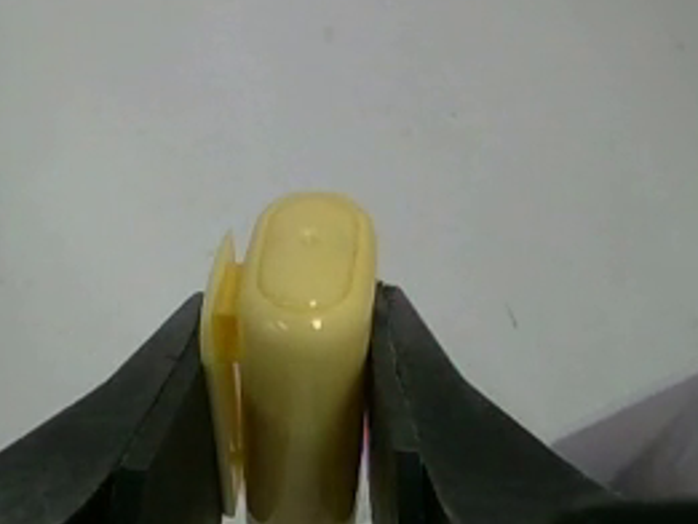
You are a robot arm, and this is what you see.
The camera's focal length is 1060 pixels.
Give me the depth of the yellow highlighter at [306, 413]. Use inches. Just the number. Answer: 5
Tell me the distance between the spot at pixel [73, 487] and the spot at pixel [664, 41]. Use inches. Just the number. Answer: 16
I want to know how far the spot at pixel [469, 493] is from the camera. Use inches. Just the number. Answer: 3
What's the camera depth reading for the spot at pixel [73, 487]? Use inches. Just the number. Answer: 3
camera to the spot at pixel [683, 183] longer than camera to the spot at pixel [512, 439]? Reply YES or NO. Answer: YES
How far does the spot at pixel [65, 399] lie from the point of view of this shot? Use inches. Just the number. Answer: 15
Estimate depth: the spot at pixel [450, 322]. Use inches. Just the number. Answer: 15
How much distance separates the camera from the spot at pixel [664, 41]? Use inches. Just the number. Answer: 17
